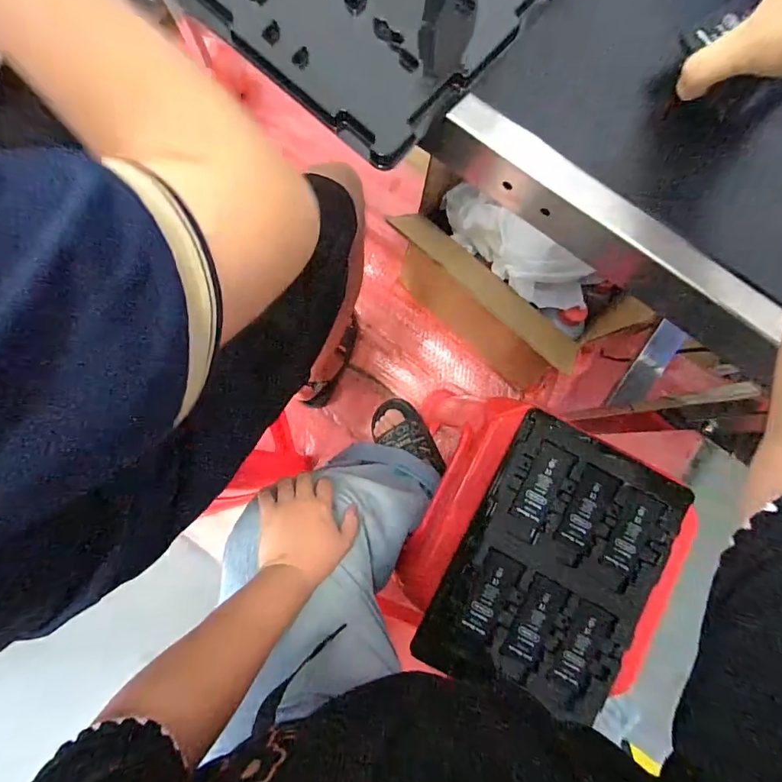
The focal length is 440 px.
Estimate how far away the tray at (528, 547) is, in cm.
53.6
